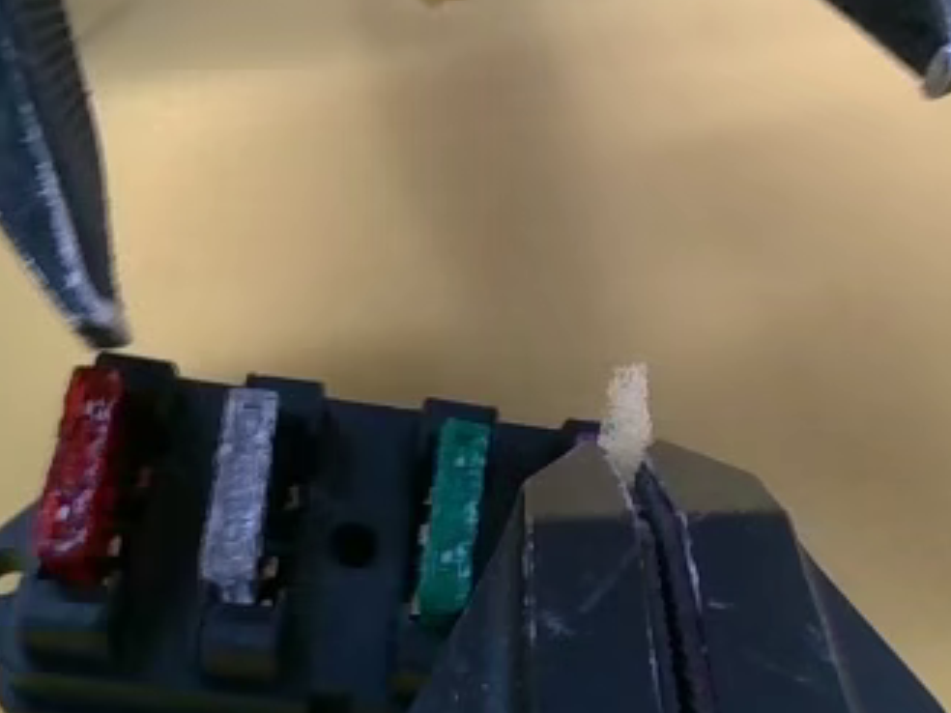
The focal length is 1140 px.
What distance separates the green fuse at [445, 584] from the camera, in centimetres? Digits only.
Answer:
11.3
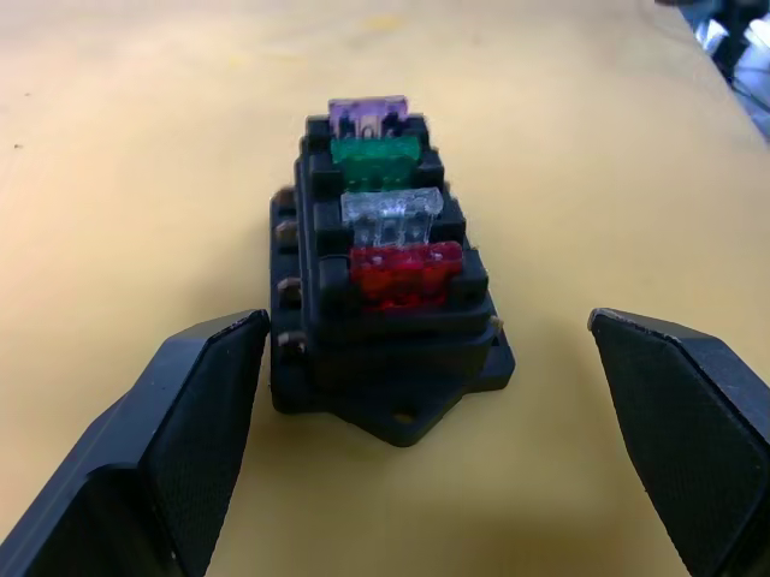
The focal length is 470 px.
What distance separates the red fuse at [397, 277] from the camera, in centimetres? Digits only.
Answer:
8.7
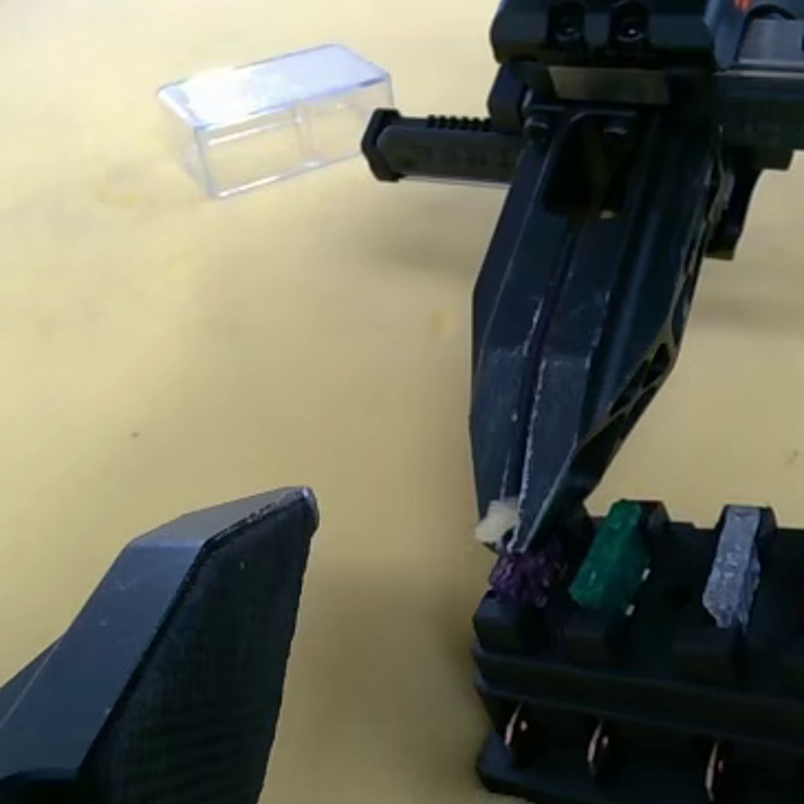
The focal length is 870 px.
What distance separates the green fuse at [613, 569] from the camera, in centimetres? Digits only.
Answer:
12.6
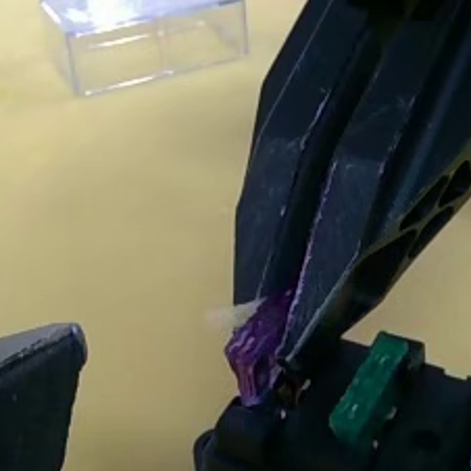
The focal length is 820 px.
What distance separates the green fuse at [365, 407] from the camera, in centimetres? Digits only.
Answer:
11.7
